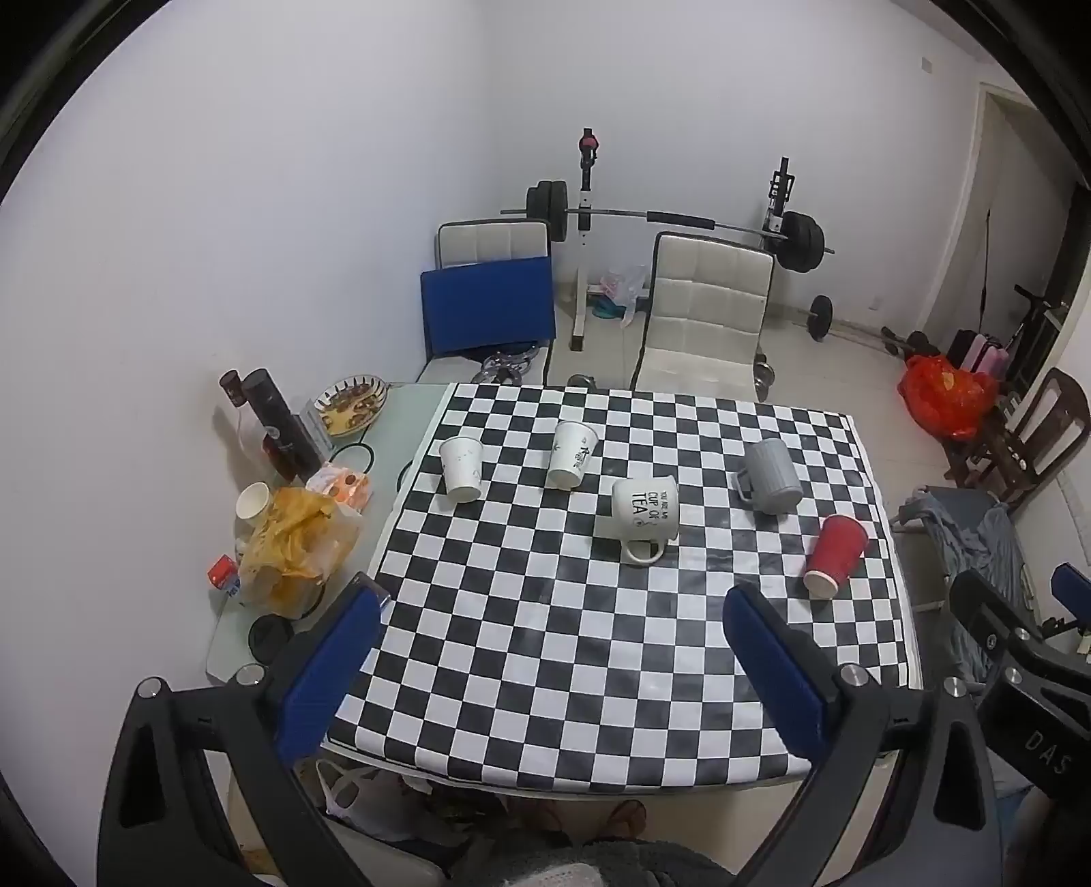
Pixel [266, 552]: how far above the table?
Its height is 17.1 cm.
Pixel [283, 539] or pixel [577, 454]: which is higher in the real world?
It's pixel [283, 539].
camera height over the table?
The camera is at 55.2 cm.
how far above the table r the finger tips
The tips are 42.9 cm up.
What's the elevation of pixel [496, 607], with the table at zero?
It's 0.0 cm up.
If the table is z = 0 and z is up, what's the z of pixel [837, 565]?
It's 6.4 cm up.
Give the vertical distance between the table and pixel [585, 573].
Its height is 0.0 cm.
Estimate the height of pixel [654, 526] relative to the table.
Its height is 6.5 cm.
